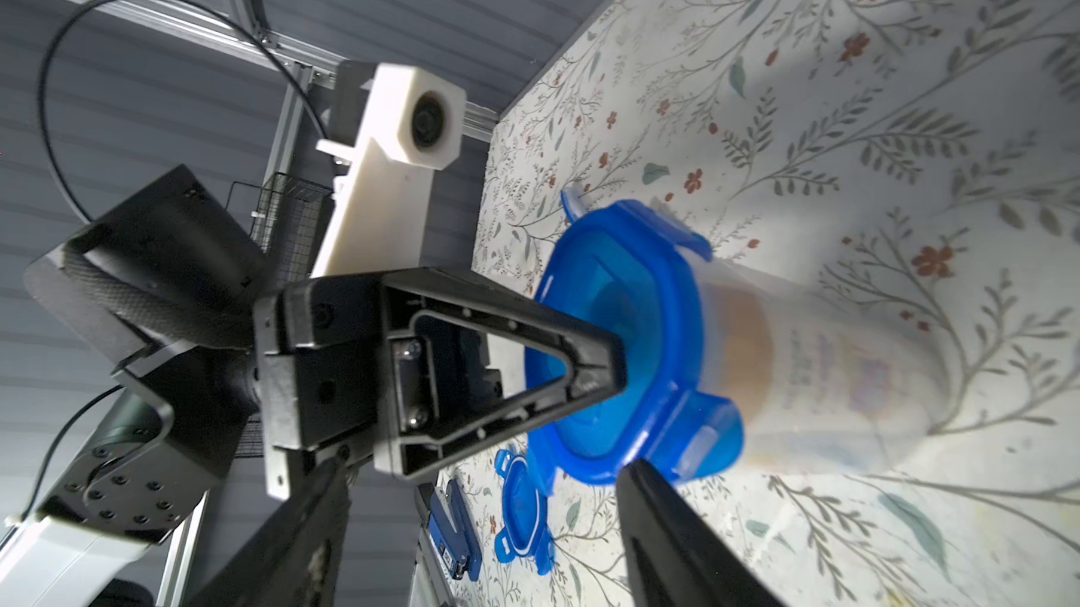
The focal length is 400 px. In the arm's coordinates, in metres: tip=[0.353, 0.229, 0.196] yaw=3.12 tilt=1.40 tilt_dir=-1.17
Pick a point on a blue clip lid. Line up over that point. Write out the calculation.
Blue clip lid: pixel (620, 276)
Where the gripper would land: (941, 527)
Offset right in the image: about 0.014 m, after correcting for the viewing angle (in raw pixels, the point is left of the landing spot)
Offset up in the image: about 0.057 m
Image right, in the arm's axes = (cos(yaw), sin(yaw)) = (cos(3.12), sin(3.12)) = (-1.000, 0.022)
Image up, in the arm's axes = (-sin(yaw), cos(yaw)) = (-0.022, -1.000)
Move = offset right * image right + offset up * image up = 0.014 * (-1.000, 0.022) + 0.057 * (-0.022, -1.000) = (-0.015, -0.057) m
Target = tip + move = (0.353, 0.229) + (-0.015, -0.057) = (0.338, 0.172) m
Length of the move = sqrt((-0.015)^2 + (-0.057)^2) = 0.059 m
Lined up before the move (within 0.02 m)? 0.059 >= 0.02, so no
